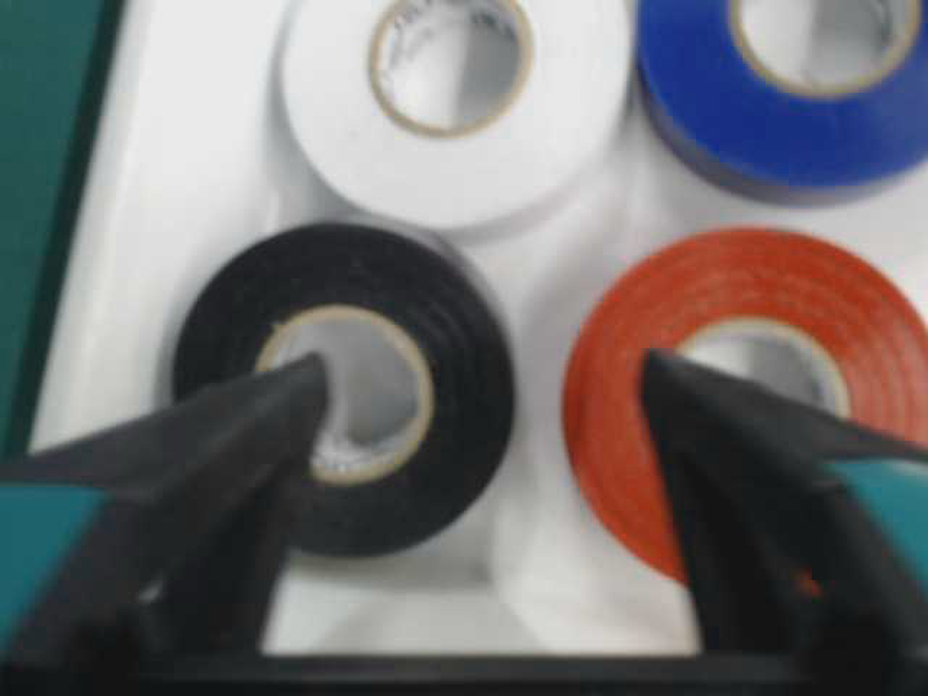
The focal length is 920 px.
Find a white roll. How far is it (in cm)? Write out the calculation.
Pixel: (458, 166)
Opposite edges: (289, 115), (621, 115)
Apparent size = 621 − 289 = 332 px
Actual size ≈ 7.1 cm
Depth = focal length × actual size ÷ apparent size = 920 × 7.1 ÷ 332 = 19.7 cm
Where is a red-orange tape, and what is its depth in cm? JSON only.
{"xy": [790, 279], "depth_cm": 17.7}
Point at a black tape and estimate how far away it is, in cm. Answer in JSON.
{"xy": [379, 271], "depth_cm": 18.2}
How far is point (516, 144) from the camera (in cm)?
19.1
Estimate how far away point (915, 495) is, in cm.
9.3
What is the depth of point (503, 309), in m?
0.21
